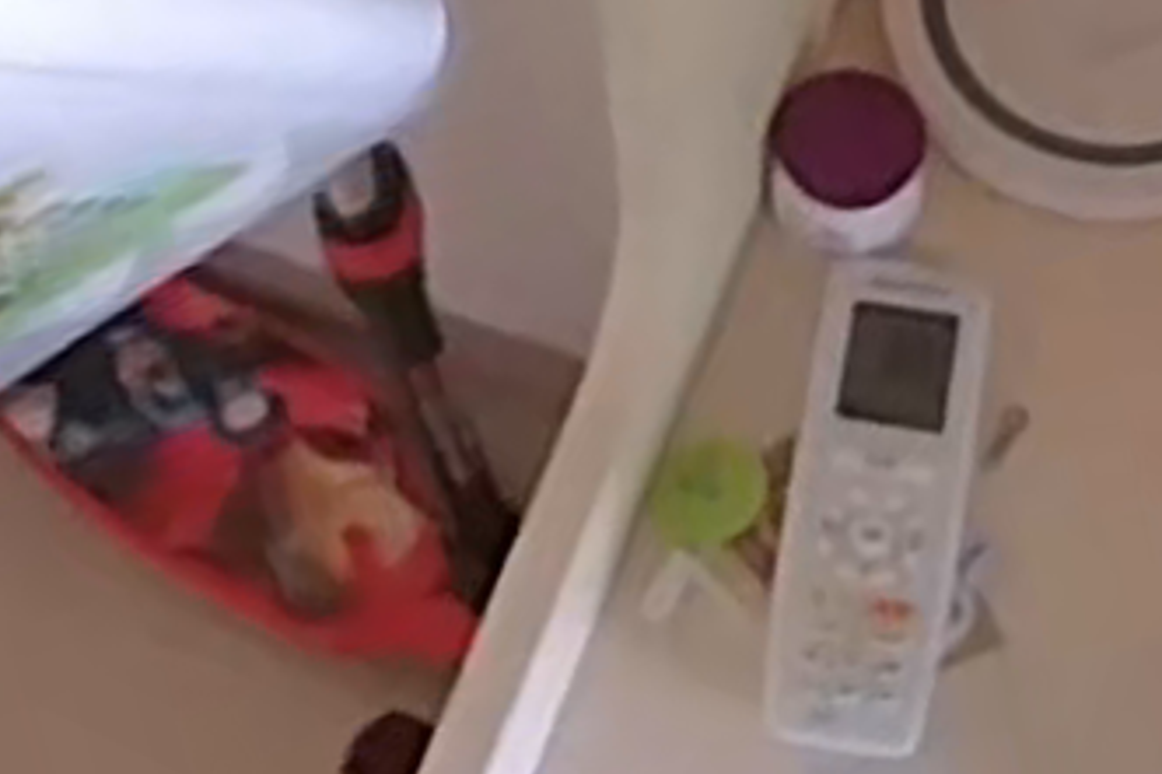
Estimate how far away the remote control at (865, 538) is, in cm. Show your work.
Opposite edges: (916, 267), (837, 756)
True size across the line of sight: about 14.9 cm
Size in pixels = sqrt((916 - 837)^2 + (756 - 267)^2) = 495 px
Focal length: about 2420 px
Distance = focal length * true size / size in pixels = 2420 * 14.9 / 495 = 72.8 cm
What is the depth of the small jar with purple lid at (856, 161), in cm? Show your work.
Opposite edges: (848, 66), (848, 256)
True size across the line of sight: about 6.0 cm
Size in pixels = 256 - 66 = 190 px
Distance = focal length * true size / size in pixels = 2420 * 6.0 / 190 = 76.4 cm
